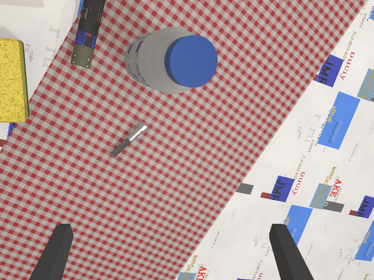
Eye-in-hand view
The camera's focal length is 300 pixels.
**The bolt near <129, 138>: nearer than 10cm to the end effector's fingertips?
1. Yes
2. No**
2

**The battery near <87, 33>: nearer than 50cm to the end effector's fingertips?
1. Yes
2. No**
1

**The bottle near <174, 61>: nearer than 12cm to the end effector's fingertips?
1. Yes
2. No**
1

